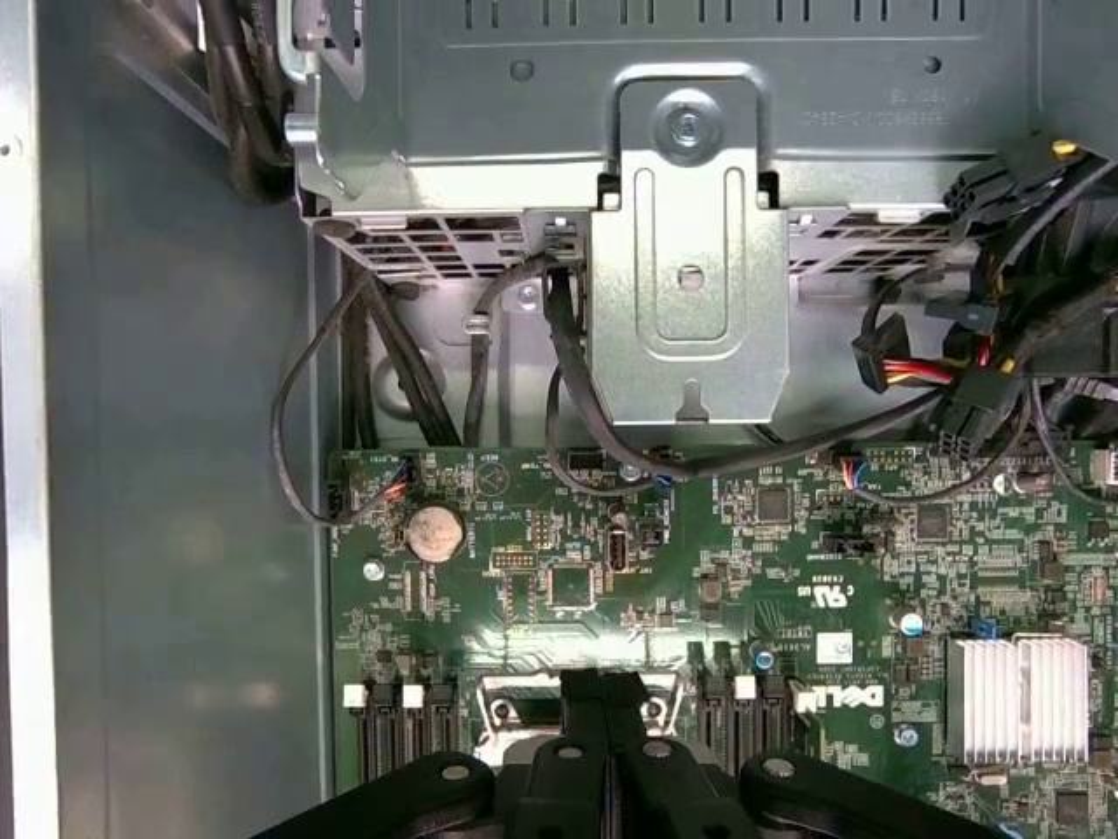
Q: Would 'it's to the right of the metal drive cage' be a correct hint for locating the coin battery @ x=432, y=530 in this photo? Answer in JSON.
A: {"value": "no"}
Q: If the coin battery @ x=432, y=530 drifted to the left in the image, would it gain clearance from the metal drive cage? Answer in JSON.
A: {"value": "yes"}
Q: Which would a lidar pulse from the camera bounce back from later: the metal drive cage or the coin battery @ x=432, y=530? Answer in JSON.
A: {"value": "the coin battery"}
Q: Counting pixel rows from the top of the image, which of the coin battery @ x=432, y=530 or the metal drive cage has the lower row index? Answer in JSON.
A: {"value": "the metal drive cage"}
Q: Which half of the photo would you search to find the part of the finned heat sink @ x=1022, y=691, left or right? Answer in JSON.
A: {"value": "right"}
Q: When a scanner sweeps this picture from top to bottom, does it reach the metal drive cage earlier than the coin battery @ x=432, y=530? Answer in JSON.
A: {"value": "yes"}
